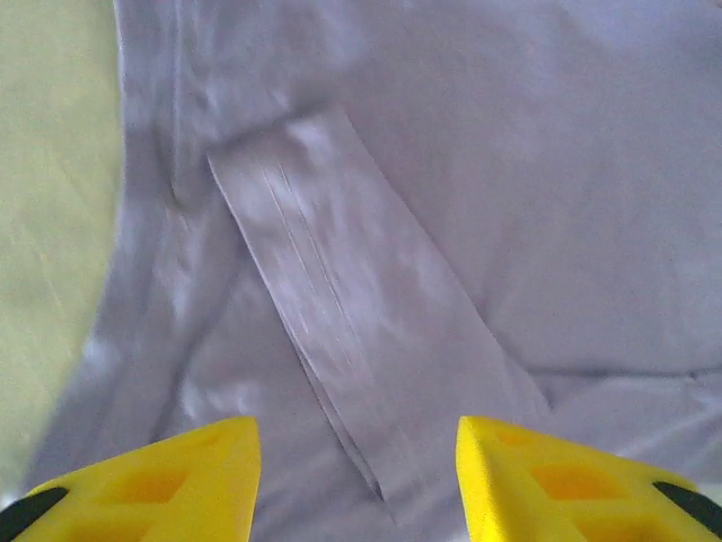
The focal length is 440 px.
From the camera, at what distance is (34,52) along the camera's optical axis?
0.124m

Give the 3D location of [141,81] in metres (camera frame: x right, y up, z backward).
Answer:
(-0.067, 0.060, -0.138)

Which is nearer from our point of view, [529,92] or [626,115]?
[529,92]

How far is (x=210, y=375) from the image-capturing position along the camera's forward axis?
6.82 inches

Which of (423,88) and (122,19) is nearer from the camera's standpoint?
(122,19)

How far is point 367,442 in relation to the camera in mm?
221

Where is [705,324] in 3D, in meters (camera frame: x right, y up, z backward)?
(0.292, -0.043, -0.365)

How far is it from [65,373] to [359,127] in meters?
0.138

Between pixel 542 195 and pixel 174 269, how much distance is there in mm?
186

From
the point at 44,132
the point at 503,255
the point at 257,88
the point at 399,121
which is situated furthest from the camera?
the point at 503,255

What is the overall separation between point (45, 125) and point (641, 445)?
0.447m

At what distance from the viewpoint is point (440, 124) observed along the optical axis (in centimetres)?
19.4

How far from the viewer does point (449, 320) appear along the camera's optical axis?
226mm

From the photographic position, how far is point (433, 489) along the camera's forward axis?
10.01 inches

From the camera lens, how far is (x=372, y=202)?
18.8 centimetres

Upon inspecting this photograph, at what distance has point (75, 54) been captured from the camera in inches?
5.05

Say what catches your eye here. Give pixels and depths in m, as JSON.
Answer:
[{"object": "t-shirt", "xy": [508, 169], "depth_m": 0.219}]

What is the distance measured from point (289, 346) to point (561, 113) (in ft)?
0.589
